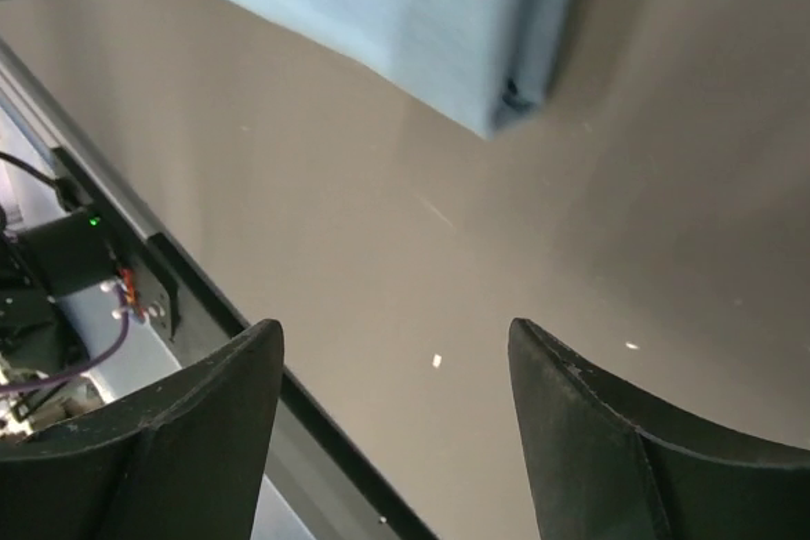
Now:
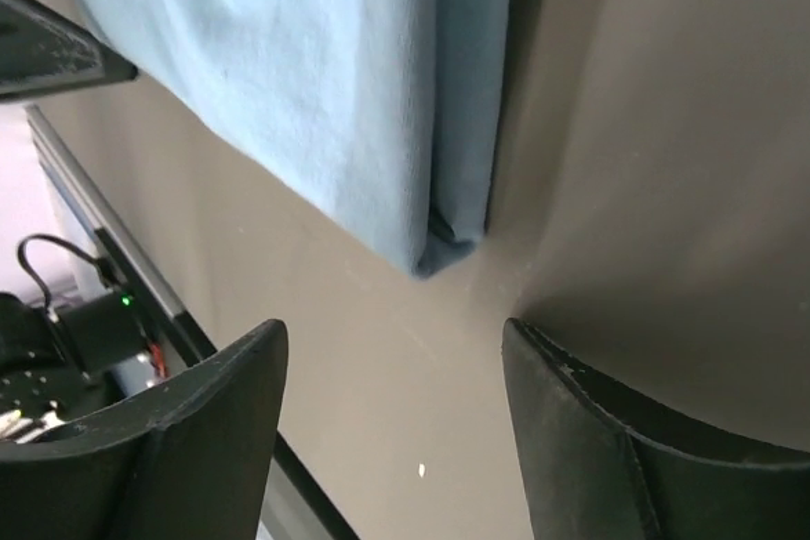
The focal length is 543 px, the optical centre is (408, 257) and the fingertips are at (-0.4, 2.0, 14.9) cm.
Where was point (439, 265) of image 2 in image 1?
[502, 123]
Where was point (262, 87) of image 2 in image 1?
out of view
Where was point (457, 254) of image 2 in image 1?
[518, 115]
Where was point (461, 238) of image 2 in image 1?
[524, 98]
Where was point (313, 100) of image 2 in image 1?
out of view
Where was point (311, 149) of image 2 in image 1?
out of view
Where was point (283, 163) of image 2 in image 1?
[340, 19]
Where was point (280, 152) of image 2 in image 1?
[338, 6]
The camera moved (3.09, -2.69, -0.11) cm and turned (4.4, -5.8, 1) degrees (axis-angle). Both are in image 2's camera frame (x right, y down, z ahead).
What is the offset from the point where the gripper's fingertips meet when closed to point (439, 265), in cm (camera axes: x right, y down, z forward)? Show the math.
Match in image 1: (502, 123)
Lens distortion: small
Corrected for the turn = (502, 123) rotated by (-4.4, 5.8, -1) degrees = (556, 162)
Parallax in x = 556 − 439 = 117 px
Pixels from centre = 556 − 408 = 148 px
Depth = (focal length × move right − pixels from centre × move ahead) / parallax = (543 × 3.09 − 148 × (-0.11)) / 117 = (1677.87 − (-16.28)) / 117 = 1694.15 / 117 = 14.5 cm
Right of the camera = (x − centre x) × depth / focal length = (439 − 408) × 14.5 / 543 = 0.8 cm
Down from the camera = (y − centre y) × depth / focal length = (265 − 257) × 14.5 / 543 = 0.2 cm
From the fingertips = (right, down, depth) − fingertips = (0.8, 0.2, 14.5) − (-0.4, 2.0, 14.9) = (1.2, -1.8, -0.4) cm
Is that point where the fingertips would close? maybe
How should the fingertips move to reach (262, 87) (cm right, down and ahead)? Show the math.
Match in image 1: out of view, so can't triangulate
Depth by eye ≈ 15.4 cm
Right of the camera = (x − centre x) × depth / focal length = (262 − 408) × 15.4 / 543 = -4.1 cm
Down from the camera = (y − centre y) × depth / focal length = (87 − 257) × 15.4 / 543 = -4.8 cm
From the fingertips = (right, down, depth) − fingertips = (-4.1, -4.8, 15.4) − (-0.4, 2.0, 14.9) = (-3.7, -6.8, 0.5) cm
Is that point where the fingertips would close? no
